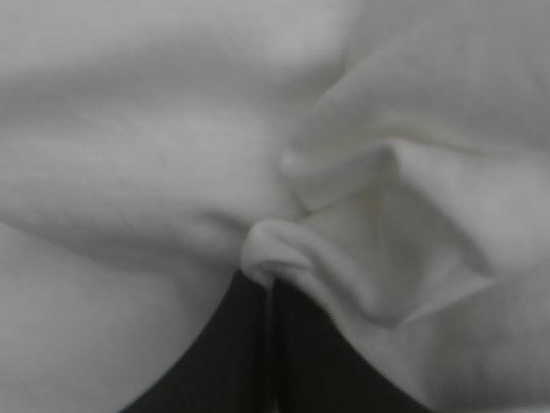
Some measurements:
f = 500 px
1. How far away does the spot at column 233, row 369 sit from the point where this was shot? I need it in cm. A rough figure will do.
The camera is 8 centimeters from the spot at column 233, row 369.
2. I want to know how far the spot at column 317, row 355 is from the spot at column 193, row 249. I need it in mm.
They're about 50 millimeters apart.
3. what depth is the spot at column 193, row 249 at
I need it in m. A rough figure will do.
It's 0.12 meters away.
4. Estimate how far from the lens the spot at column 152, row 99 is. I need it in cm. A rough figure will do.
About 11 centimeters.
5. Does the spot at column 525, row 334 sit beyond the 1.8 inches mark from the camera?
yes
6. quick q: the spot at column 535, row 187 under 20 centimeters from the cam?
yes
